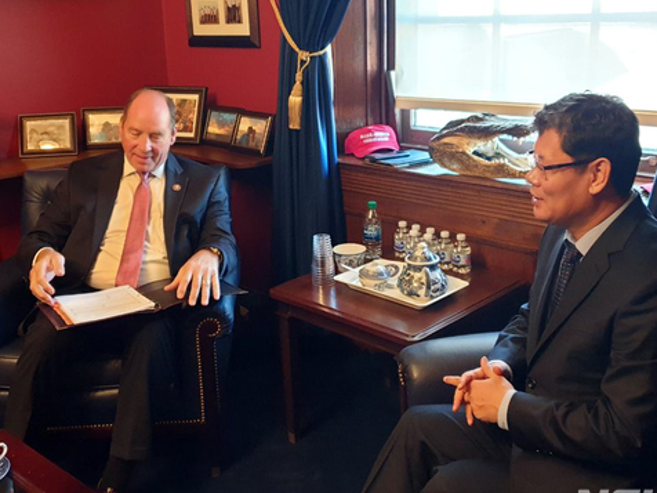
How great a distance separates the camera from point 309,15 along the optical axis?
9.22ft

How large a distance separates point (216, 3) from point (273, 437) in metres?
1.85

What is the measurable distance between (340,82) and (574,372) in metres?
1.75

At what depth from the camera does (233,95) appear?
11.2 ft

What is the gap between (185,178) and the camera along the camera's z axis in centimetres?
267

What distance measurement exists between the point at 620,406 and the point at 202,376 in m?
1.31

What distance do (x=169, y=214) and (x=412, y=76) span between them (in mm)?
1086

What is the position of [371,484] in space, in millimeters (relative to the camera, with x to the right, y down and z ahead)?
(103, 564, 1828)

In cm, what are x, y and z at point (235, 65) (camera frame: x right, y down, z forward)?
(-41, -79, 336)

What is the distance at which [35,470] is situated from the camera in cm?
174

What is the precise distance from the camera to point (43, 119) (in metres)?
3.28

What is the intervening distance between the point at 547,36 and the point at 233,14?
4.46 ft

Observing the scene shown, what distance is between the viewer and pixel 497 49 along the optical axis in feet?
8.79

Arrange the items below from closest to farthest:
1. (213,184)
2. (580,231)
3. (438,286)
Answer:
(580,231), (438,286), (213,184)

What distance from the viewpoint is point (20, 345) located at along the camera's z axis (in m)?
2.37

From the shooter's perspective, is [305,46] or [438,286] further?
[305,46]

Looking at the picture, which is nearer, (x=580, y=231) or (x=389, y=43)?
(x=580, y=231)

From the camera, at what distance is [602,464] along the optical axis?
1.49 m

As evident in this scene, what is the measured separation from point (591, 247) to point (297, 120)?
1518 mm

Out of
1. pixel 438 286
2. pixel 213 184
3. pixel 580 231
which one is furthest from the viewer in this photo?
pixel 213 184

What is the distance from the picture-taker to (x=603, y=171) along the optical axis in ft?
5.02

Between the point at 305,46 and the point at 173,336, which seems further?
the point at 305,46

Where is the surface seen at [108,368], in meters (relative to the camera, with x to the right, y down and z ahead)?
(-0.66, 0.37, 2.33)
